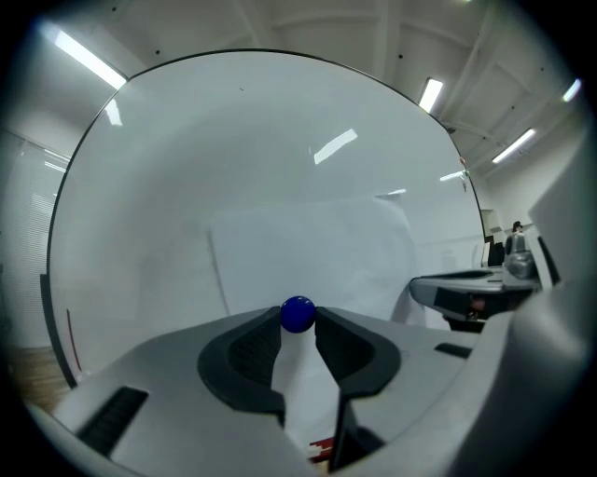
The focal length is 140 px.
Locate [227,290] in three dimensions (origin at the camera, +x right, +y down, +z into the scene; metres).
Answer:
(-0.064, 0.047, 0.115)

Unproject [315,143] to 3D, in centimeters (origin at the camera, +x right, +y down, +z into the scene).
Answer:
(2.1, -11.7, 15.2)

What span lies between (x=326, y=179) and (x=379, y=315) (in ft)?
0.554

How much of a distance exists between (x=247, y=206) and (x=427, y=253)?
0.240 metres

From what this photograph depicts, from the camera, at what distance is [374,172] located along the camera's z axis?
16.4 cm

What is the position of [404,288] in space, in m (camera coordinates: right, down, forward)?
(0.133, 0.063, 0.147)

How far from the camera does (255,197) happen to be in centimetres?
13.2

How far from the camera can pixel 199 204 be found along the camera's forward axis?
122mm

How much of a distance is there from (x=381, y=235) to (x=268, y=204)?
0.133m

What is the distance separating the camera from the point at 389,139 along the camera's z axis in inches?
7.47

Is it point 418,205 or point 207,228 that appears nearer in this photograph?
point 207,228

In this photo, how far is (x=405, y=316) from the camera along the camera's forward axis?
14.5 cm

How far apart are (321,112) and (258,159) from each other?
0.134m

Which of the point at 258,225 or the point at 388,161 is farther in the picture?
the point at 388,161

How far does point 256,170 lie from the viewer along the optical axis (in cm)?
13.4

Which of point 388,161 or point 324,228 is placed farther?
point 388,161

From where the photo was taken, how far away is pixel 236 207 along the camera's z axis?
0.128 metres

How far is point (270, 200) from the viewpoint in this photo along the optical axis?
13.5cm

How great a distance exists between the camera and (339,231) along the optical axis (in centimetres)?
14.3

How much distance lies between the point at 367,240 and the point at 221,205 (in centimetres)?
15.8
